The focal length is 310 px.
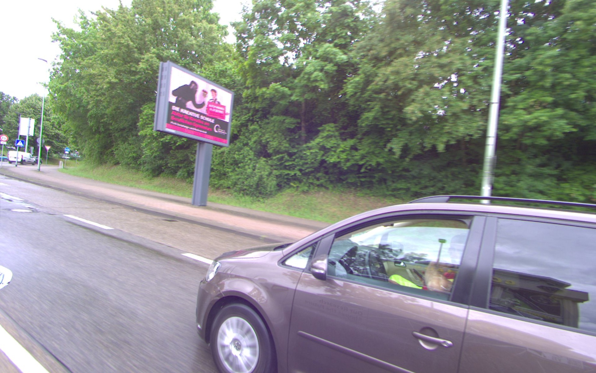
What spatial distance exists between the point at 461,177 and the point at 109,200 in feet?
52.1

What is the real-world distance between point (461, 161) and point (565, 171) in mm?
5119

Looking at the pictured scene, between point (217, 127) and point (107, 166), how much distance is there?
23.4 m

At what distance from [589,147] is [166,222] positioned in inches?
953

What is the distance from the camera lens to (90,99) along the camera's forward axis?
935 inches

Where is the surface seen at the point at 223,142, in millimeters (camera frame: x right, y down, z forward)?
(-3826, -2564, 15534)

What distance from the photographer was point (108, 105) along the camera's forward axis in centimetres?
2348

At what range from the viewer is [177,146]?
80.7 ft

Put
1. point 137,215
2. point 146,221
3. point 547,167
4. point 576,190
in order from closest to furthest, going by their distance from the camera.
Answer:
1. point 146,221
2. point 137,215
3. point 576,190
4. point 547,167

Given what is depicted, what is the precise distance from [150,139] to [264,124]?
8.58m

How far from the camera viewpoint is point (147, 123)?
21.6 meters

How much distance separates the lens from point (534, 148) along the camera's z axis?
12.7 metres

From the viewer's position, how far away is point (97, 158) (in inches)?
1332

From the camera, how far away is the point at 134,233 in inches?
297

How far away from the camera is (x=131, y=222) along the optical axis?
9.19 m

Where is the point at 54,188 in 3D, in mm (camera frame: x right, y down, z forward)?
(-12862, -339, 16111)

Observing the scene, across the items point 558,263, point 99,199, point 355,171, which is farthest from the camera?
point 355,171

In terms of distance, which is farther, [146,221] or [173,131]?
[173,131]

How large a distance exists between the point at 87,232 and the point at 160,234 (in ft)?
5.10

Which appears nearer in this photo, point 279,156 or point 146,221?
point 146,221

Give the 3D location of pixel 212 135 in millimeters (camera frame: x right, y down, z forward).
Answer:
(-4190, -2729, 14747)

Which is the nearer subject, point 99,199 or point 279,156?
point 99,199

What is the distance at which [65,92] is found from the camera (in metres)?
27.3
